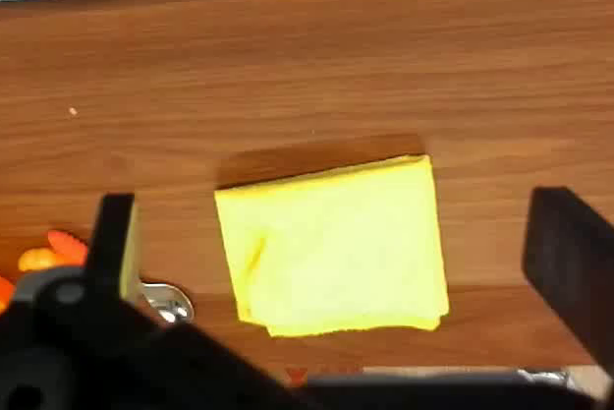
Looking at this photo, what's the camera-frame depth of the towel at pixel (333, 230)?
Around 51.7cm.
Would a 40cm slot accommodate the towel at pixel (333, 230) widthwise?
Yes.
